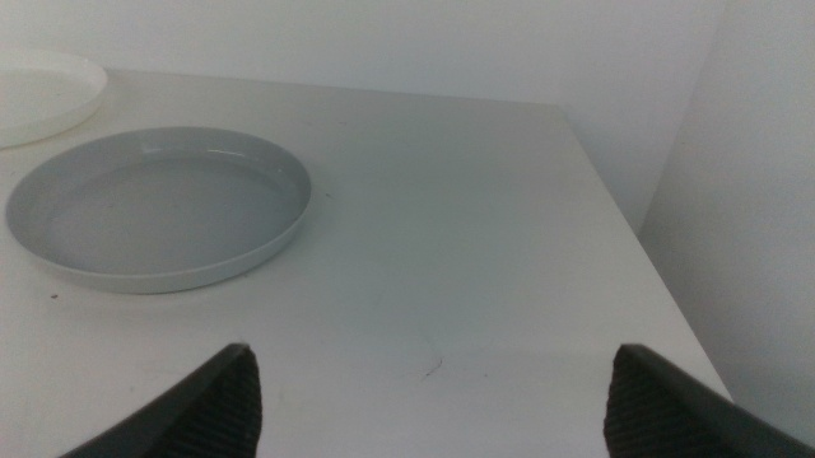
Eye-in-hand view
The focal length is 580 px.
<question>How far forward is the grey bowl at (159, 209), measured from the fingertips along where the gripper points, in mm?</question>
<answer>277 mm</answer>
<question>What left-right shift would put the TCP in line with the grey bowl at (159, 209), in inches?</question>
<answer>7.0 in to the left</answer>
